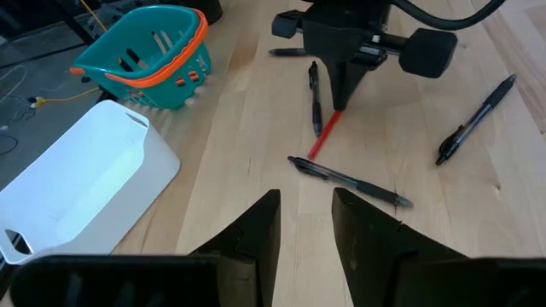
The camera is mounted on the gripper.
Query: Scanning the photo bottom row first and moving up, which gets encountered earlier, the thin red pencil at column 334, row 118 or the black pen at column 313, row 69?
Result: the thin red pencil
Query: If a horizontal line swept down the image from its top edge, which would it touch first, the thin red pencil at column 334, row 118 or the black pen at column 313, row 69?
Result: the black pen
